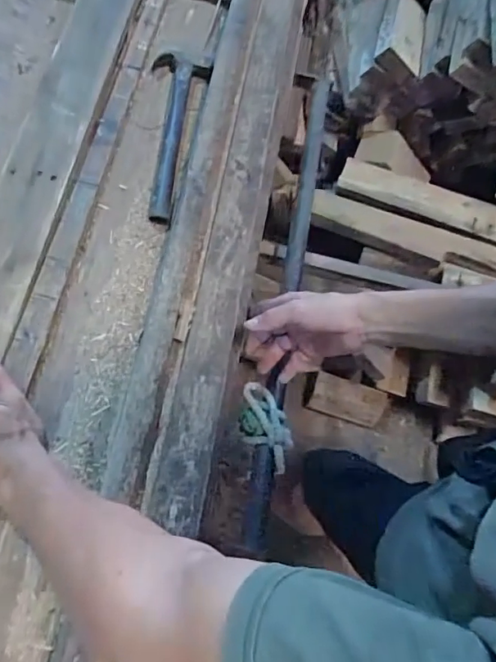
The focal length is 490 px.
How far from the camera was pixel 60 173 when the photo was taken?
0.562 metres

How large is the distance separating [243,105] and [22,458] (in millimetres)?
511

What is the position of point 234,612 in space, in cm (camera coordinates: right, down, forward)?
(-0.8, 13.2, 25.5)

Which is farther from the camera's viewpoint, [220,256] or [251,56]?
[251,56]

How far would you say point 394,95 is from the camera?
1058mm

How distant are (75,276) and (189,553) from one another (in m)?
0.351

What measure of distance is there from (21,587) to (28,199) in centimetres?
40.0

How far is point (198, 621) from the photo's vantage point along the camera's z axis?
0.289 metres

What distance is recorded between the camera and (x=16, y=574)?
47.5 cm

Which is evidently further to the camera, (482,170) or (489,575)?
(482,170)

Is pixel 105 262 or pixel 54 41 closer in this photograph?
pixel 105 262

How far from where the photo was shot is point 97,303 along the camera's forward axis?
557 millimetres

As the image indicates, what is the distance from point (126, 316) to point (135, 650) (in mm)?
339

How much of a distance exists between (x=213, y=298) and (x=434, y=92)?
0.819 m

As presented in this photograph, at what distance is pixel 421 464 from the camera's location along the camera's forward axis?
136.4 centimetres

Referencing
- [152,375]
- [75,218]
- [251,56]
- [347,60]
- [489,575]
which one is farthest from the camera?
[347,60]

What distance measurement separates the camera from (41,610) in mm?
474

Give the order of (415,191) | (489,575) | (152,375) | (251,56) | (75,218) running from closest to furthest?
(489,575) < (152,375) < (75,218) < (251,56) < (415,191)

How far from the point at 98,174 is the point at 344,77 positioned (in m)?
0.706

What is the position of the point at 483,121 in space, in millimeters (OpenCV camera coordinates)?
(514, -462, 1069)

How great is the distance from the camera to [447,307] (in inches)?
19.80

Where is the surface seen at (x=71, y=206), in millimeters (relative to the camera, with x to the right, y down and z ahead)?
(-213, -151, 568)

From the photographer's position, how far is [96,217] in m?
0.583
